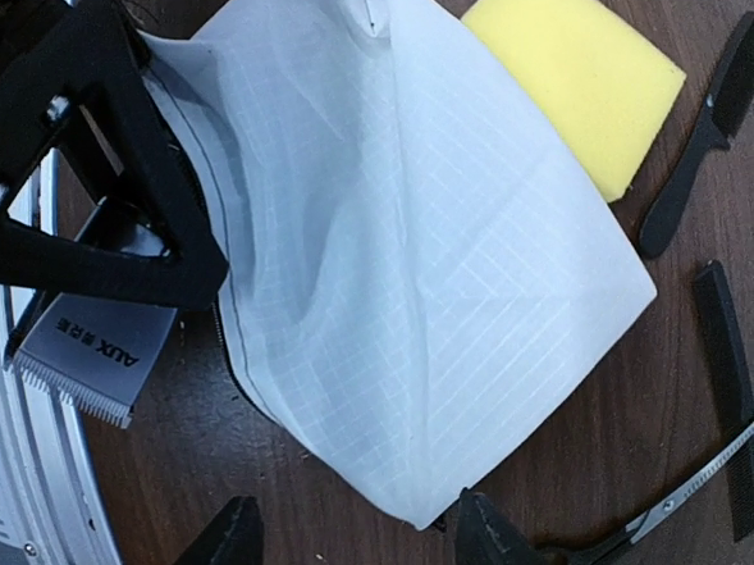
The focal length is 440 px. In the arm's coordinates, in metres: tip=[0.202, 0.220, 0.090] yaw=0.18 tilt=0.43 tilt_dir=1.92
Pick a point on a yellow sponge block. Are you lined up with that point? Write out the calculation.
Yellow sponge block: at (607, 89)
Spot straight below the gripper: (366, 459)
Error right in the image ≈ 0.093 m
Error up in the image ≈ 0.126 m
Image right, in the arm's axes = (cos(yaw), sin(yaw)) = (cos(0.18), sin(0.18)) = (0.984, 0.179)
Image up, in the arm's axes = (-sin(yaw), cos(yaw)) = (-0.179, 0.984)
Move = error right × image right + error up × image up = 0.093 × (0.984, 0.179) + 0.126 × (-0.179, 0.984) = (0.069, 0.141) m
Target = tip + move = (0.202, 0.220) + (0.069, 0.141) = (0.271, 0.361) m
Distance to move = √(0.069² + 0.141²) = 0.157 m
Lined up (within 0.02 m)? 0.157 ≥ 0.02, so no
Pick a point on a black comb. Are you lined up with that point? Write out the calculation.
Black comb: at (661, 214)
Spot straight below the gripper: (366, 459)
Error right in the image ≈ 0.130 m
Error up in the image ≈ 0.084 m
Image right, in the arm's axes = (cos(yaw), sin(yaw)) = (cos(0.18), sin(0.18)) = (0.984, 0.179)
Image up, in the arm's axes = (-sin(yaw), cos(yaw)) = (-0.179, 0.984)
Move = error right × image right + error up × image up = 0.130 × (0.984, 0.179) + 0.084 × (-0.179, 0.984) = (0.113, 0.106) m
Target = tip + move = (0.202, 0.220) + (0.113, 0.106) = (0.315, 0.326) m
Distance to move = √(0.113² + 0.106²) = 0.155 m
Lined up (within 0.02 m)? 0.155 ≥ 0.02, so no
